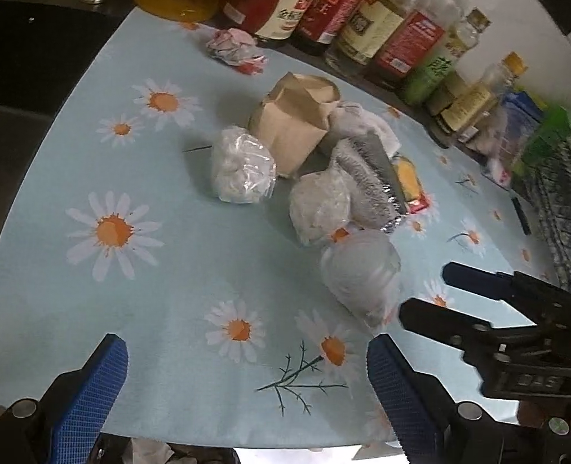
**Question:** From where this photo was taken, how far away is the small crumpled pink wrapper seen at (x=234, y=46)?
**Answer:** 31.7 centimeters

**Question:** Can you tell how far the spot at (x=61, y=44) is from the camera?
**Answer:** 31.8 centimeters

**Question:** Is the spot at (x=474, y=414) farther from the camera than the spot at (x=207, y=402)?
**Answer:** no

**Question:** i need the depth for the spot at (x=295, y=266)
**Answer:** 26.1 centimeters

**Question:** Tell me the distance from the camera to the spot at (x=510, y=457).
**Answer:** 6.0 centimeters

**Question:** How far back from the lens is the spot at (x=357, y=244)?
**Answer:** 25.2 centimeters

